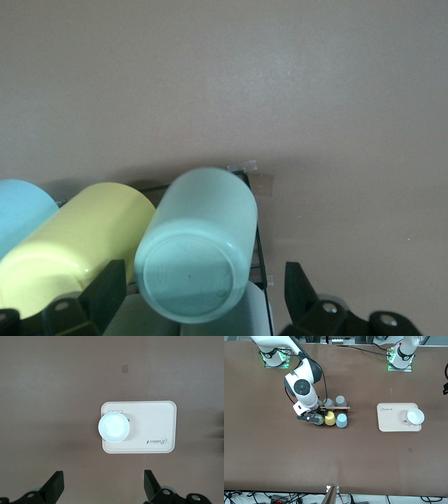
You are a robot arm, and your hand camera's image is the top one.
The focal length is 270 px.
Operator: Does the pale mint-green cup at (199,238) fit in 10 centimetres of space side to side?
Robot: Yep.
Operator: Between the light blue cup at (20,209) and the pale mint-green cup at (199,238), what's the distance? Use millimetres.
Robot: 136 millimetres.
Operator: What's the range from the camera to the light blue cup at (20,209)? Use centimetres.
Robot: 18.5 centimetres.
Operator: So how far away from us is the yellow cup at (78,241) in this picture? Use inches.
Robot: 5.7 inches.
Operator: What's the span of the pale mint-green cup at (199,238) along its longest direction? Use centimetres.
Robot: 10.3 centimetres.
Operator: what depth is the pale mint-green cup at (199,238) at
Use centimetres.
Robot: 14.0 centimetres.
